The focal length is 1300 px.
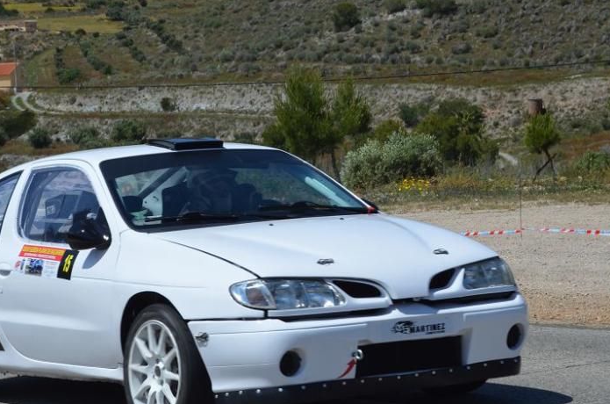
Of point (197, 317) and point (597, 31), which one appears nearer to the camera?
point (197, 317)

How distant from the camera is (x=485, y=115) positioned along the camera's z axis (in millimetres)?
71027

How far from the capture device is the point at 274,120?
2906 inches

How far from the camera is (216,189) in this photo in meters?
7.90

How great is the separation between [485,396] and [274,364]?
6.97 feet

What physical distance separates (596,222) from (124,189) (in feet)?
54.4

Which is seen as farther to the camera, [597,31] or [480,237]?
[597,31]

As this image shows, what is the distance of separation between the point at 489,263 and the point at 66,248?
2.53 meters

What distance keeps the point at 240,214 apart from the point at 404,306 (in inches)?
55.0

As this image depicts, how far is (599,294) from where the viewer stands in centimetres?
1485

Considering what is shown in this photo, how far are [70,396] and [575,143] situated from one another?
49.4 m

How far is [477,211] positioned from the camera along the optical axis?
87.8 ft

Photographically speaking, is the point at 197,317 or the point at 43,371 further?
the point at 43,371

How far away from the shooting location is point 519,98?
7130cm

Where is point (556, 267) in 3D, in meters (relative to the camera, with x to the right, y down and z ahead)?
(3.36, 0.88, 17.53)

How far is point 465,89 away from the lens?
74337 mm

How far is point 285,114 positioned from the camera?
154 feet

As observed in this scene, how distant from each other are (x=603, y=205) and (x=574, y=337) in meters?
15.5

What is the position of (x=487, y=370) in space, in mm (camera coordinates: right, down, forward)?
(1004, 925, 7176)

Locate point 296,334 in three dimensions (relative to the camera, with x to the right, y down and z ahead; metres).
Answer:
(-0.04, 0.66, 6.49)

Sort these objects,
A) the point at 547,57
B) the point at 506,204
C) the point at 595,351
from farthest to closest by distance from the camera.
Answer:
the point at 547,57 → the point at 506,204 → the point at 595,351

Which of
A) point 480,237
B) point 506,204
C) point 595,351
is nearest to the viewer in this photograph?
point 595,351

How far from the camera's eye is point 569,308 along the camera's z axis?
44.4 feet
